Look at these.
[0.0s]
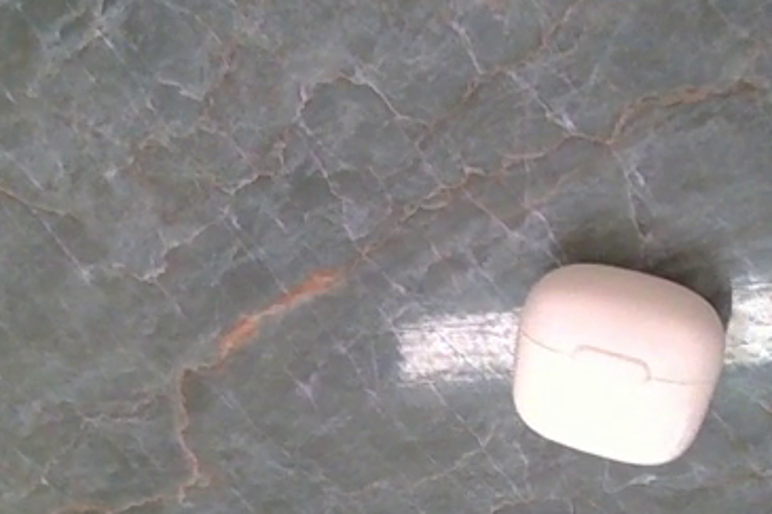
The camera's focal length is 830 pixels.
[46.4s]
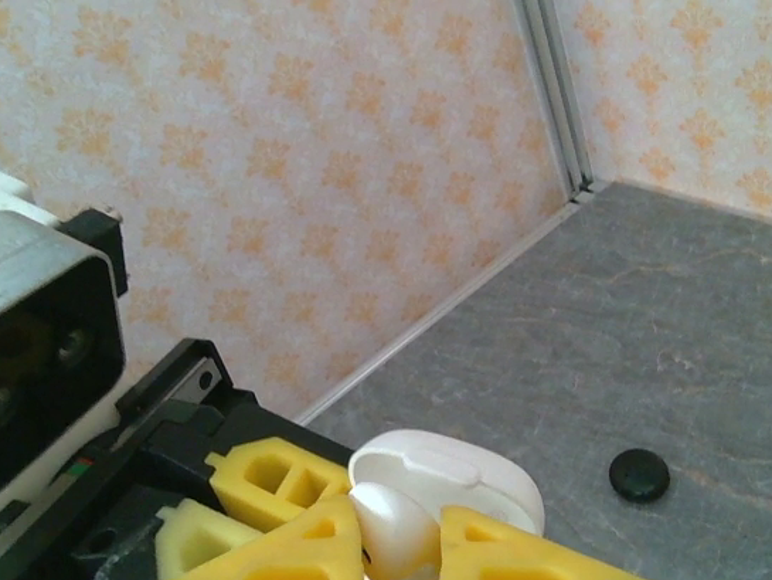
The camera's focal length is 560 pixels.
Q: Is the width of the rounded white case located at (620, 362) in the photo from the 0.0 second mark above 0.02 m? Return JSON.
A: {"answer": true}
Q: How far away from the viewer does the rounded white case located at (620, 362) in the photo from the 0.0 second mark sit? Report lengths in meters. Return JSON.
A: {"answer_m": 0.180}
